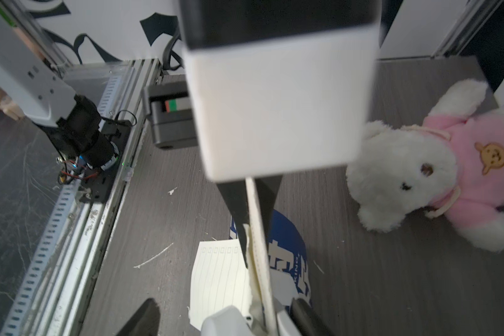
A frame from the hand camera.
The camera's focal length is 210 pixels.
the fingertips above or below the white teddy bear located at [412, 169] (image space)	Below
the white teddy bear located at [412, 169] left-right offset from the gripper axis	Right by 23 cm
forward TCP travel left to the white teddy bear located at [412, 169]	19 cm
